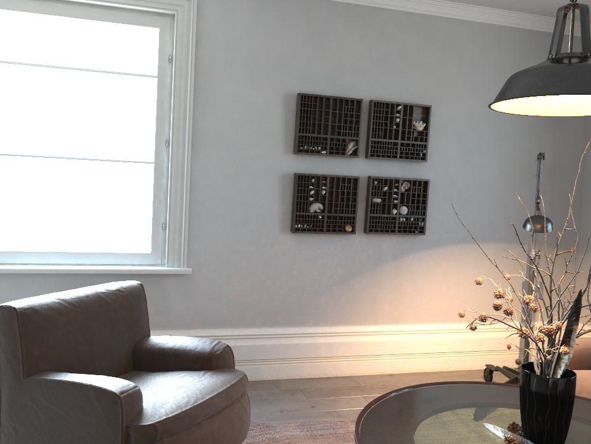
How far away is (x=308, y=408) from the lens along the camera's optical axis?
344 cm

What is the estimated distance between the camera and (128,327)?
113 inches

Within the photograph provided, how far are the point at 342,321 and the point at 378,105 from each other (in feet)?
5.15

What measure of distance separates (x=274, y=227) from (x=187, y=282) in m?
0.69

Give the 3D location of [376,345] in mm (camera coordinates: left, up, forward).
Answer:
(-591, -899, 4107)

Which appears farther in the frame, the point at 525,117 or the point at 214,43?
the point at 525,117

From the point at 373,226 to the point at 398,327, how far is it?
0.80 m

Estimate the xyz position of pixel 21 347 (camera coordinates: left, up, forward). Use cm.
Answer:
(114, -52, 235)

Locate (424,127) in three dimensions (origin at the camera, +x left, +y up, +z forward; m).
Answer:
(-0.95, 0.69, 4.10)

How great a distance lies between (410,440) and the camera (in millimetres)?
1966

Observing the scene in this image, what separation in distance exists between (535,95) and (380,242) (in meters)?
2.46

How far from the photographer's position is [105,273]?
354cm

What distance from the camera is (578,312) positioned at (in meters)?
1.80

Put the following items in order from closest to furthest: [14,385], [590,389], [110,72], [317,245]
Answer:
1. [14,385]
2. [590,389]
3. [110,72]
4. [317,245]

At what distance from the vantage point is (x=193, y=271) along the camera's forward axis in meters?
3.75

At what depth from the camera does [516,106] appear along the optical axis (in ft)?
6.84

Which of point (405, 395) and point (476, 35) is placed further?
point (476, 35)

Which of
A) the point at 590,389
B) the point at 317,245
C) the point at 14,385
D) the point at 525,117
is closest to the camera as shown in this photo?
the point at 14,385

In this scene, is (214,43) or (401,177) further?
(401,177)

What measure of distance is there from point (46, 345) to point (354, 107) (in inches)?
97.3

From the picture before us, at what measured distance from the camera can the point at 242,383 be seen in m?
2.64

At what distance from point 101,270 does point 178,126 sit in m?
1.04

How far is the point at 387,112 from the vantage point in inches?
157
